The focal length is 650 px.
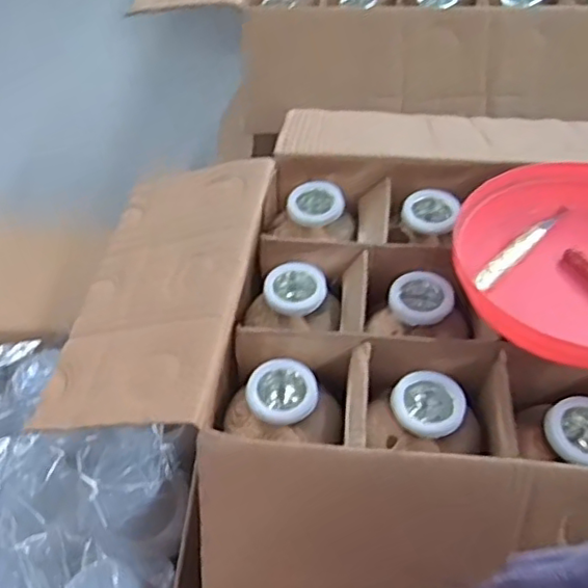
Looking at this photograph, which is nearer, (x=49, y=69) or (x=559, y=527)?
(x=559, y=527)

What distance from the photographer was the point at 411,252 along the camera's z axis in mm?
643

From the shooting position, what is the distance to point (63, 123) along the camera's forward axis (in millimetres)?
1783

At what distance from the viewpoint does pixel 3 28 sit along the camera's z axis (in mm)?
2055

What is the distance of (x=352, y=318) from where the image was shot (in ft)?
1.973

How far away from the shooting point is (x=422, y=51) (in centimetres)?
91.0

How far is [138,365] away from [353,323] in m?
0.197

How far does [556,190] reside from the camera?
658mm

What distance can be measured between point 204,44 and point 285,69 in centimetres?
103.7

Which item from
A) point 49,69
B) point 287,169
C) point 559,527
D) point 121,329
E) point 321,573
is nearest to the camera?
point 559,527

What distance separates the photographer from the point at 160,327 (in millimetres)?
589

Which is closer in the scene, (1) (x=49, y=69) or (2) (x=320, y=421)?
(2) (x=320, y=421)

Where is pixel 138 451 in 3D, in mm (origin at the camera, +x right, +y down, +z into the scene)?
(-178, 182, 724)

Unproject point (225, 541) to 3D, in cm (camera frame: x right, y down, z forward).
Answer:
(-5.6, 20.5, 51.9)

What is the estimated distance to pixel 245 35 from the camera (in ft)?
3.186

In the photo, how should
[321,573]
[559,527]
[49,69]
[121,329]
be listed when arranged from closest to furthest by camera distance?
[559,527]
[321,573]
[121,329]
[49,69]

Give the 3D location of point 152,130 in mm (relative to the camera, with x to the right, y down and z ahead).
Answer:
(-389, -441, 1795)

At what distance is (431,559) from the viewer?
51.3cm

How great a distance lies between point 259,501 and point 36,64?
5.615 ft

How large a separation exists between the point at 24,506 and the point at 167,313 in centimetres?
28.0

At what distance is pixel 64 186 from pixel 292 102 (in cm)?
101.2

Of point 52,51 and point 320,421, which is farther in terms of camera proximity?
point 52,51

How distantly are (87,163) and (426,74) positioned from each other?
1.140 meters
